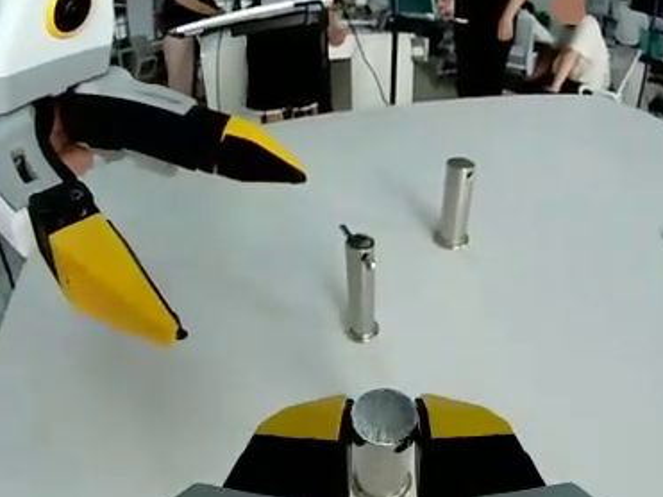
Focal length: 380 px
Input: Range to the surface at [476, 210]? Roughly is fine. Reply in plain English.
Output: From the lens, the surface at [476, 210] is about 12 in away.
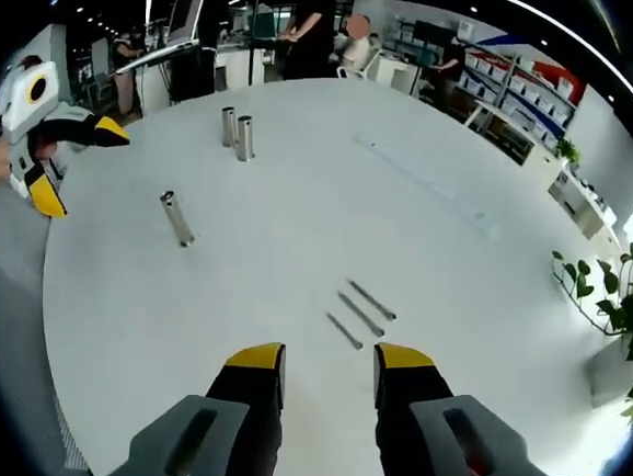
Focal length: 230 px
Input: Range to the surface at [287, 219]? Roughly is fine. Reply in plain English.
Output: From the lens, the surface at [287, 219] is about 10 in away.
